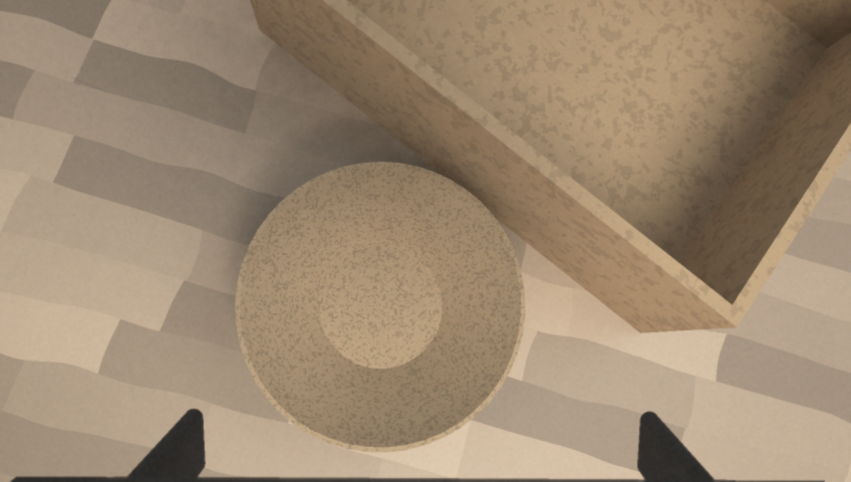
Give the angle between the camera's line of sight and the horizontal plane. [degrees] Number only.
78

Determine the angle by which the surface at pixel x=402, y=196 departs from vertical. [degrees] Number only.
46

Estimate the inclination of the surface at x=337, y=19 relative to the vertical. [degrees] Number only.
1

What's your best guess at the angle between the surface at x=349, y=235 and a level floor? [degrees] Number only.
43

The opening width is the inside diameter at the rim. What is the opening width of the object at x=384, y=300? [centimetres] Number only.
9.1

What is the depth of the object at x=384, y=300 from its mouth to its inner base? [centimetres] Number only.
2.3

